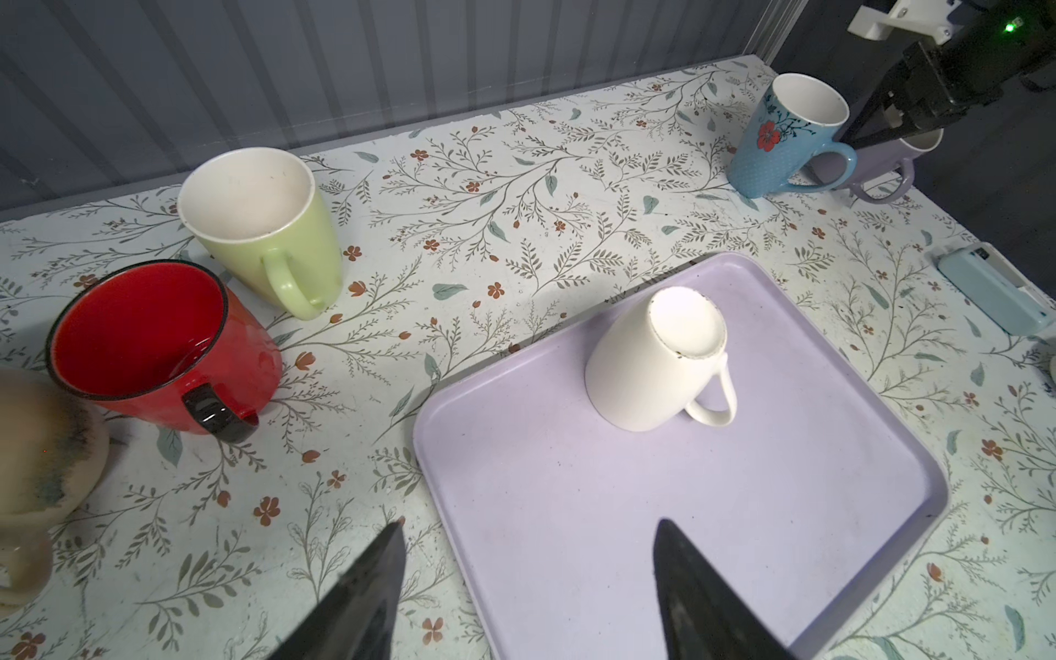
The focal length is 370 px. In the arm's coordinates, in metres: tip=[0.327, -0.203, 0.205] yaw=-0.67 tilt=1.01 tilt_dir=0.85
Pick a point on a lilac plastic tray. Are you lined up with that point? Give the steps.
Lilac plastic tray: pixel (804, 493)
Where the gripper would land if lowered vertically: (501, 560)
Offset right in the image ≈ 0.244 m
Offset up in the image ≈ 0.043 m
Image right, in the arm's axes = (cos(yaw), sin(yaw)) = (cos(-0.67), sin(-0.67)) = (0.784, -0.621)
Image up, in the arm's axes = (-sin(yaw), cos(yaw)) = (0.621, 0.784)
Move = offset right × image right + offset up × image up = 0.244 × (0.784, -0.621) + 0.043 × (0.621, 0.784) = (0.218, -0.118) m
New position = tip + move = (0.327, -0.203) + (0.218, -0.118) = (0.545, -0.321) m
Length of the move = √(0.218² + (-0.118)²) = 0.248 m
Lined up (within 0.02 m)? 0.248 ≥ 0.02, so no
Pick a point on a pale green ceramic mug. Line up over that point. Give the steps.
Pale green ceramic mug: pixel (251, 204)
Where the gripper would land if lowered vertically: (501, 560)
Offset right in the image ≈ -0.203 m
Offset up in the image ≈ 0.222 m
Image right, in the arm's axes = (cos(yaw), sin(yaw)) = (cos(-0.67), sin(-0.67)) = (0.784, -0.621)
Image up, in the arm's axes = (-sin(yaw), cos(yaw)) = (0.621, 0.784)
Move = offset right × image right + offset up × image up = -0.203 × (0.784, -0.621) + 0.222 × (0.621, 0.784) = (-0.021, 0.300) m
New position = tip + move = (0.327, -0.203) + (-0.021, 0.300) = (0.306, 0.097) m
Length of the move = √((-0.021)² + 0.300²) = 0.301 m
Lined up before moving (within 0.02 m)? 0.301 ≥ 0.02, so no
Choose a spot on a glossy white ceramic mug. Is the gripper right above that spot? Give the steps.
Glossy white ceramic mug: pixel (658, 356)
Where the gripper would land if lowered vertically: (501, 560)
Offset right in the image ≈ 0.089 m
Offset up in the image ≈ 0.100 m
Image right, in the arm's axes = (cos(yaw), sin(yaw)) = (cos(-0.67), sin(-0.67)) = (0.784, -0.621)
Image up, in the arm's axes = (-sin(yaw), cos(yaw)) = (0.621, 0.784)
Move = offset right × image right + offset up × image up = 0.089 × (0.784, -0.621) + 0.100 × (0.621, 0.784) = (0.132, 0.023) m
New position = tip + move = (0.327, -0.203) + (0.132, 0.023) = (0.459, -0.180) m
Length of the move = √(0.132² + 0.023²) = 0.134 m
Lined up (within 0.02 m)? 0.134 ≥ 0.02, so no
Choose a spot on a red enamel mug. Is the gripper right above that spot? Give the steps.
Red enamel mug: pixel (159, 347)
Where the gripper would land if lowered vertically: (501, 560)
Offset right in the image ≈ -0.254 m
Offset up in the image ≈ 0.126 m
Image right, in the arm's axes = (cos(yaw), sin(yaw)) = (cos(-0.67), sin(-0.67)) = (0.784, -0.621)
Image up, in the arm's axes = (-sin(yaw), cos(yaw)) = (0.621, 0.784)
Move = offset right × image right + offset up × image up = -0.254 × (0.784, -0.621) + 0.126 × (0.621, 0.784) = (-0.121, 0.257) m
New position = tip + move = (0.327, -0.203) + (-0.121, 0.257) = (0.206, 0.054) m
Length of the move = √((-0.121)² + 0.257²) = 0.284 m
Lined up (within 0.02 m)? 0.284 ≥ 0.02, so no
